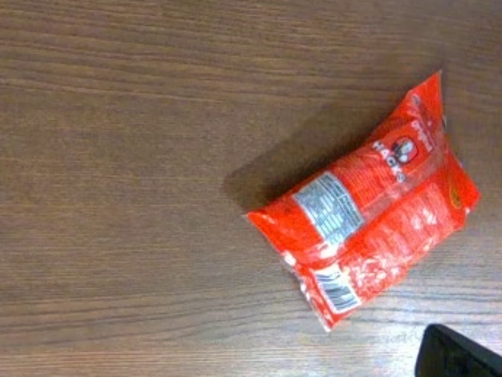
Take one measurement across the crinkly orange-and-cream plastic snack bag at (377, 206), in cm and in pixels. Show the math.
True size ≈ 14.1 cm
Edge pixels: (295, 269), (451, 151)
Apparent size = √((451 - 295)² + (269 - 151)²) = 196 px
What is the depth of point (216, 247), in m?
0.337
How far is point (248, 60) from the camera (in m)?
0.325
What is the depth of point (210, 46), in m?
0.319
